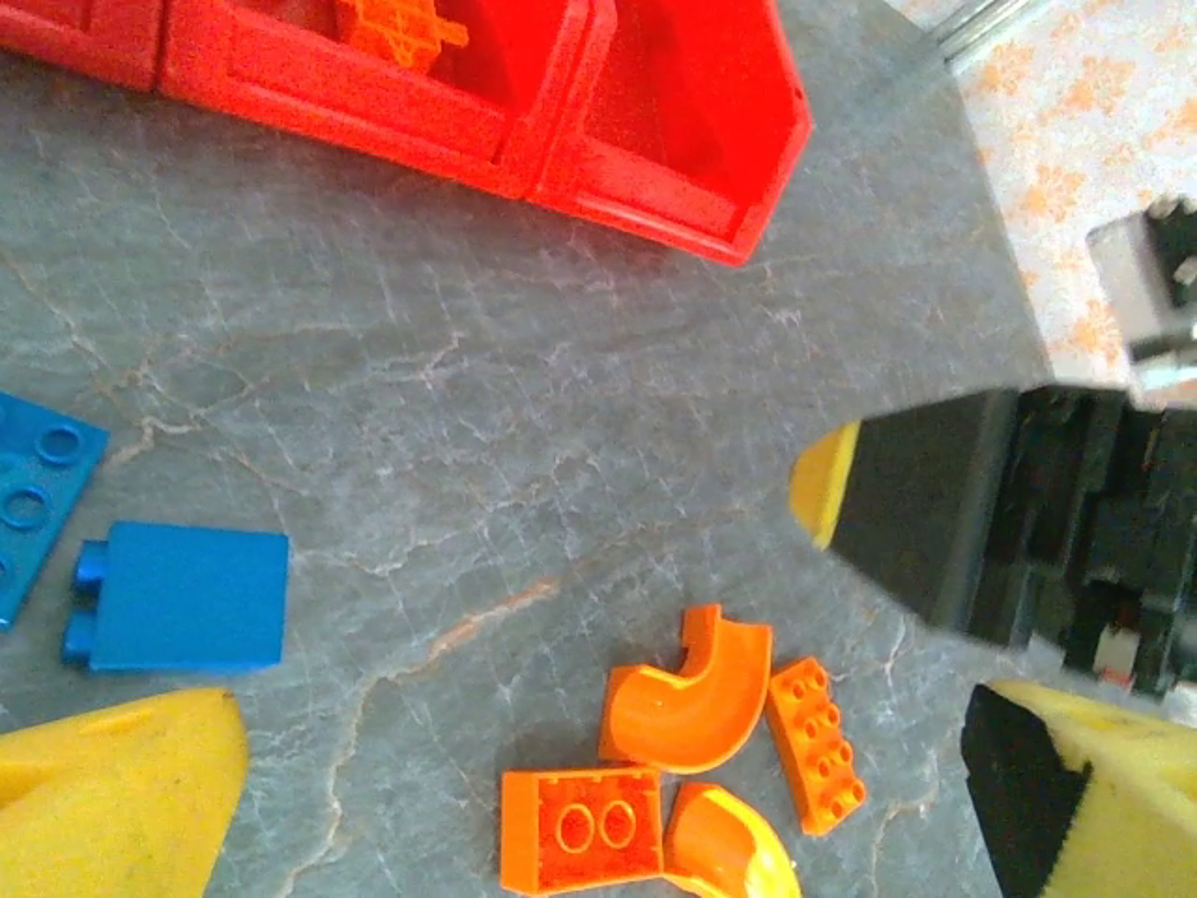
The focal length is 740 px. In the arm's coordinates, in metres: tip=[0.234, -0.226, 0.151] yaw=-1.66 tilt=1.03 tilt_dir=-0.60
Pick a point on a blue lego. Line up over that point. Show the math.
Blue lego: pixel (189, 597)
Going straight down, the gripper lands at: (277, 744)
Error right in the image ≈ -0.033 m
Error up in the image ≈ 0.030 m
Image right, in the arm's axes = (cos(yaw), sin(yaw)) = (cos(-1.66), sin(-1.66)) = (-0.089, -0.996)
Image up, in the arm's axes = (-sin(yaw), cos(yaw)) = (0.996, -0.089)
Move = error right × image right + error up × image up = -0.033 × (-0.089, -0.996) + 0.030 × (0.996, -0.089) = (0.033, 0.030) m
Goal = tip + move = (0.234, -0.226) + (0.033, 0.030) = (0.267, -0.196) m
Distance to move = √(0.033² + 0.030²) = 0.045 m
Lined up already (within 0.02 m)? 0.045 ≥ 0.02, so no
